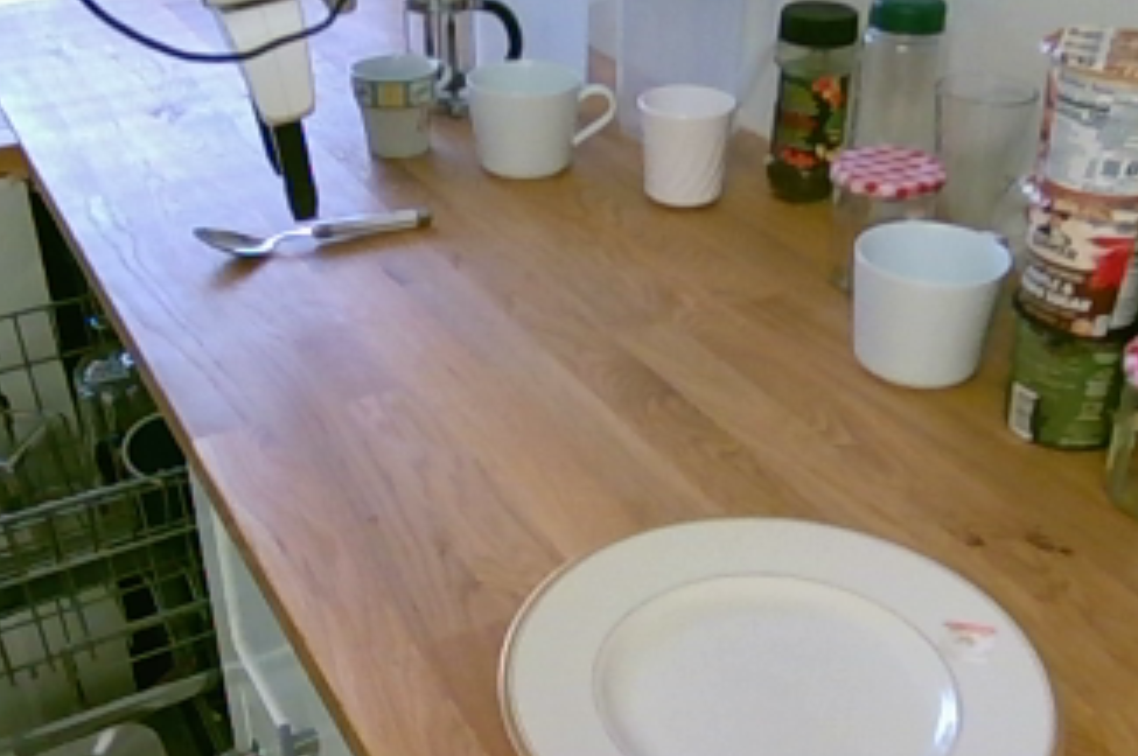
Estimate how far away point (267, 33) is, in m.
0.860
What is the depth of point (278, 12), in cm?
86.0
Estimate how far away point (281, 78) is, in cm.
87.4
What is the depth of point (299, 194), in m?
0.975
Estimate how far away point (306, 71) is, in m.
0.878
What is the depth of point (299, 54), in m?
0.871
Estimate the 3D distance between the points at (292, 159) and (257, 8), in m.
0.120
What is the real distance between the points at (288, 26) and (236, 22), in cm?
3.3
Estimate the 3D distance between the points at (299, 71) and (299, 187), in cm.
11.2
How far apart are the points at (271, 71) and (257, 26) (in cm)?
2.9
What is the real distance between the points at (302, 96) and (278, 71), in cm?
2.2
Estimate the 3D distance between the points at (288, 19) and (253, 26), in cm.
2.3
